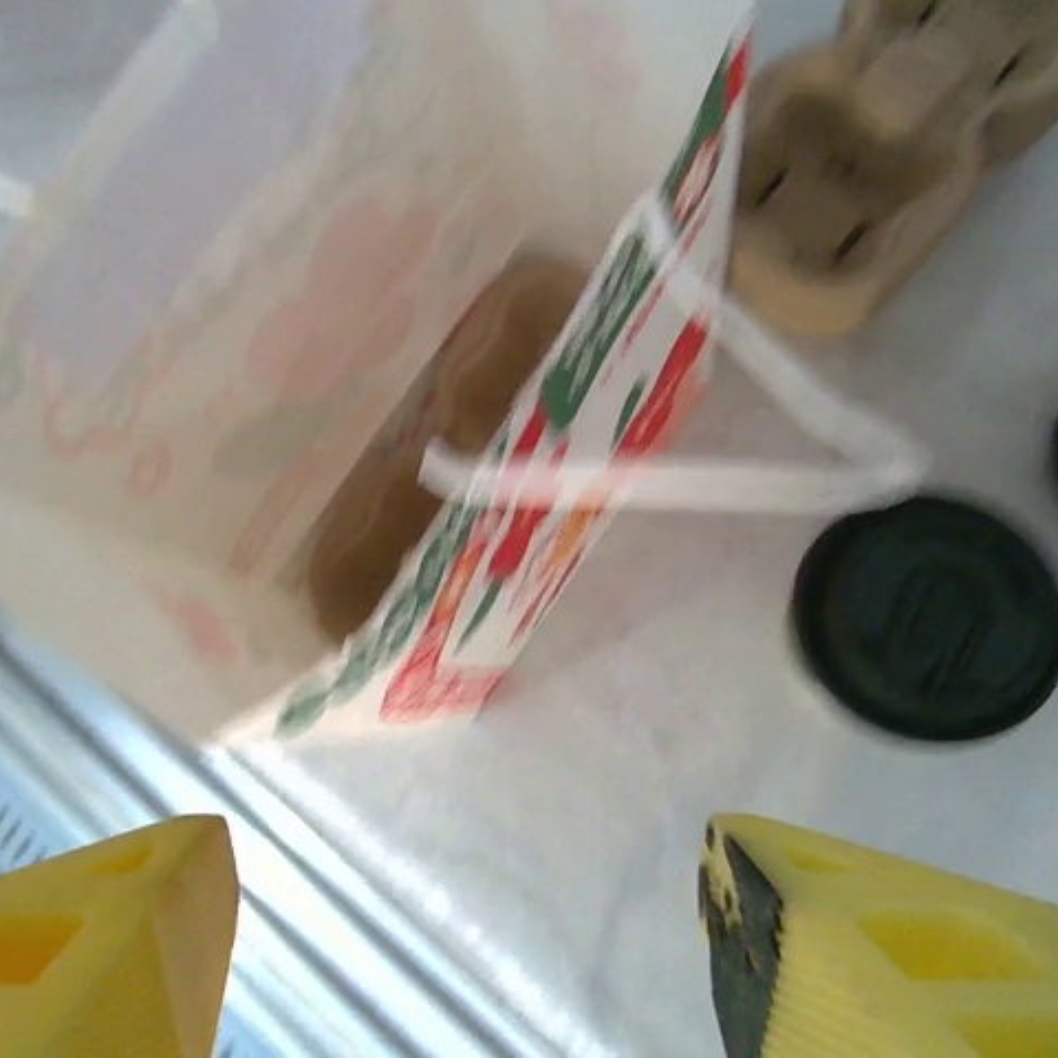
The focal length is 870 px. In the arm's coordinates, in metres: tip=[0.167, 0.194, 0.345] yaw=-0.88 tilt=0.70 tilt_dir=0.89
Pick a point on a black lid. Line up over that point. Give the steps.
Black lid: pixel (931, 622)
Spot straight below the gripper: (575, 757)
Error right in the image ≈ 0.123 m
Error up in the image ≈ 0.046 m
Image right, in the arm's axes = (cos(yaw), sin(yaw)) = (cos(-0.88), sin(-0.88)) = (0.637, -0.771)
Image up, in the arm's axes = (-sin(yaw), cos(yaw)) = (0.771, 0.637)
Move = error right × image right + error up × image up = 0.123 × (0.637, -0.771) + 0.046 × (0.771, 0.637) = (0.114, -0.066) m
New position = tip + move = (0.167, 0.194) + (0.114, -0.066) = (0.281, 0.128) m
Distance to move = √(0.114² + (-0.066)²) = 0.132 m
Already lined up (within 0.02 m)? 0.132 ≥ 0.02, so no
